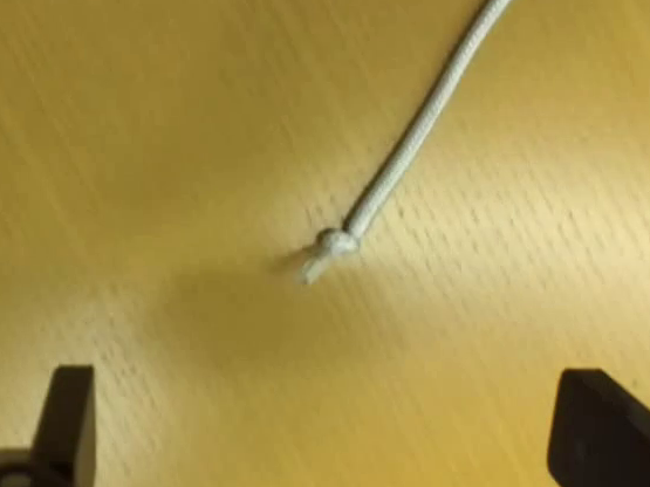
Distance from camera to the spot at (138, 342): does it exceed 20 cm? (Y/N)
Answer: Y
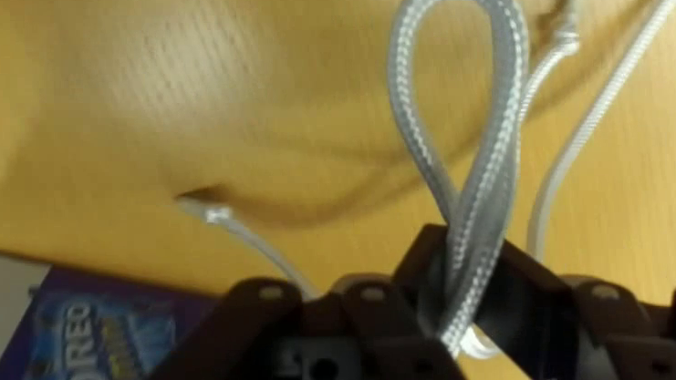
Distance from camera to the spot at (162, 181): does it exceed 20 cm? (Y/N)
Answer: Y
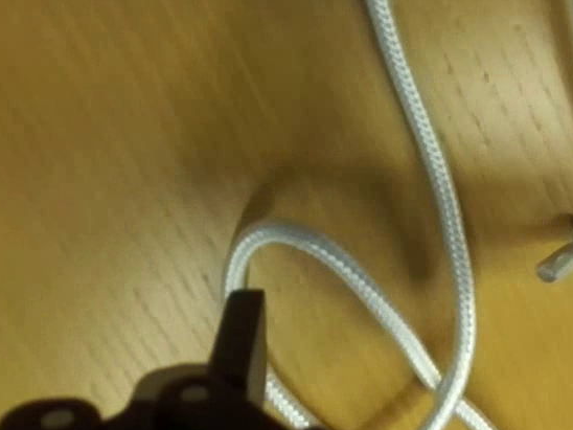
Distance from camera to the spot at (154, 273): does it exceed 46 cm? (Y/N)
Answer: N
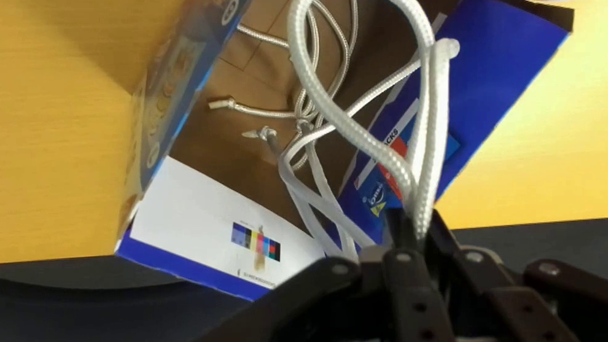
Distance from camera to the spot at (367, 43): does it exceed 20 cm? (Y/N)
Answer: Y
